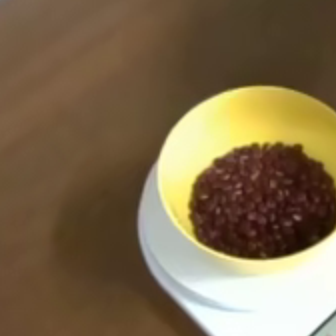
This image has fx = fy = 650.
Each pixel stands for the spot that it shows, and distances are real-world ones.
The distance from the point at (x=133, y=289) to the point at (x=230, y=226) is 8.5 centimeters.
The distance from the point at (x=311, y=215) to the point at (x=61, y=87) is 25.2 centimeters.
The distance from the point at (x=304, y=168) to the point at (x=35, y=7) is 31.8 centimeters.
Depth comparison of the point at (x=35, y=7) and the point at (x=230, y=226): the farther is the point at (x=35, y=7).
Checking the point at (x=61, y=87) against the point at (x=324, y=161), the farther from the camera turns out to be the point at (x=61, y=87).
